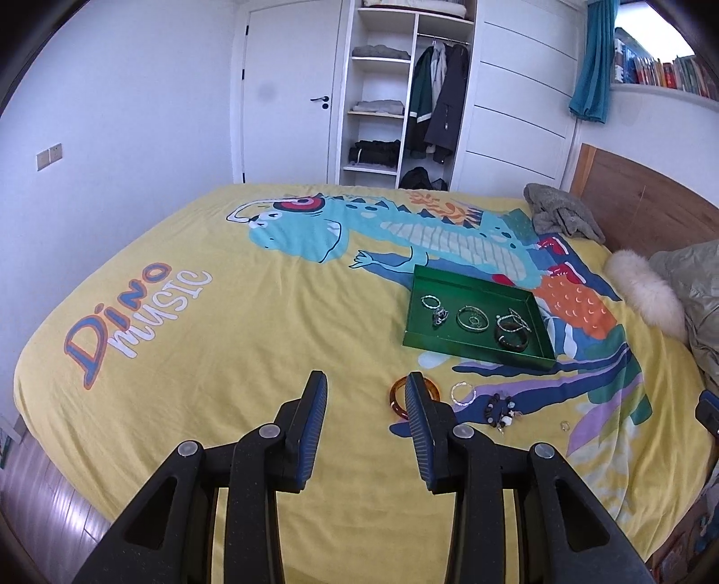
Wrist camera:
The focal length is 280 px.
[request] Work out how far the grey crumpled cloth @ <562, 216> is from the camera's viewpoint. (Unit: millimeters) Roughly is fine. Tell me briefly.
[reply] 776 mm or so.
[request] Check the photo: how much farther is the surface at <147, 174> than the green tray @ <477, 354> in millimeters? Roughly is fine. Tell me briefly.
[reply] Roughly 773 mm farther from the camera.
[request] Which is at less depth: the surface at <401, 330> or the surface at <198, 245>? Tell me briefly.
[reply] That's the surface at <401, 330>.
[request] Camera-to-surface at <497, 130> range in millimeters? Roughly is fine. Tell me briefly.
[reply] Roughly 1237 mm.
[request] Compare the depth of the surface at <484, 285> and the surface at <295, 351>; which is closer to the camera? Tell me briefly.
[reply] Should be the surface at <295, 351>.
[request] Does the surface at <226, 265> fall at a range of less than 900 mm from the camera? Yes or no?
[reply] yes
